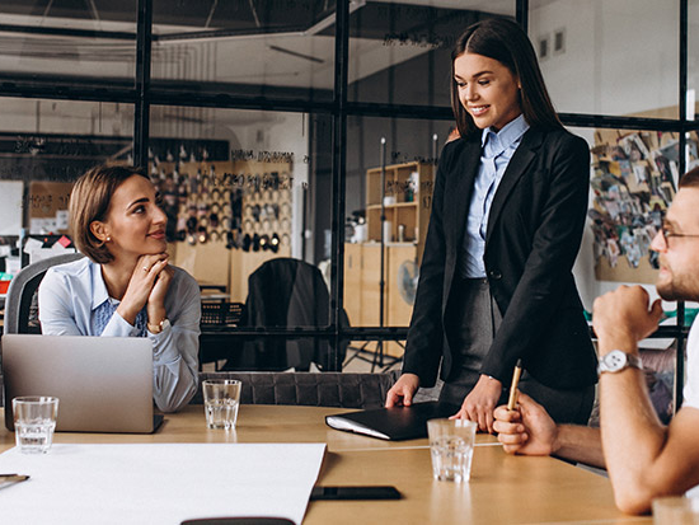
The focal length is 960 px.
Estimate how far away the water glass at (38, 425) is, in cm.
171.5
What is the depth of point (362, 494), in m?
1.438
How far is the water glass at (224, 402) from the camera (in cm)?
202.3
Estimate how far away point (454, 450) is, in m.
1.537
